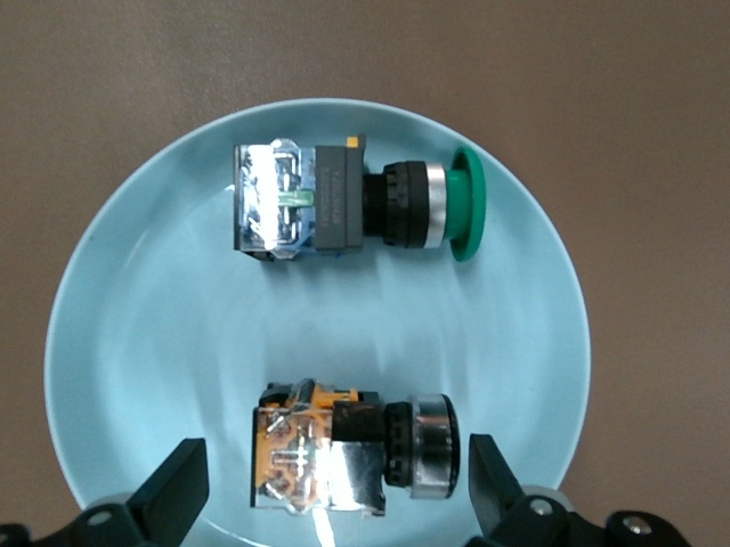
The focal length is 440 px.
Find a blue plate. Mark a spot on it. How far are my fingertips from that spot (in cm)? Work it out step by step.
Where the fingertips would meet: pixel (340, 445), depth ≈ 16.4 cm
Blue plate: pixel (173, 327), depth ≈ 16.1 cm
Forward = object depth - fingertip depth = 16.1 - 16.4 = -0.3 cm
Right of the fingertips ≈ -6.1 cm
Down from the fingertips ≈ -4.4 cm
Total distance = √(forward² + right² + down²) = √((-0.3)² + (-6.1)² + (-4.4)²) = 7.5 cm
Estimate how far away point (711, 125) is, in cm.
18.0
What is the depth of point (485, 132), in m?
0.171
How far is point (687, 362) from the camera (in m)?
0.184
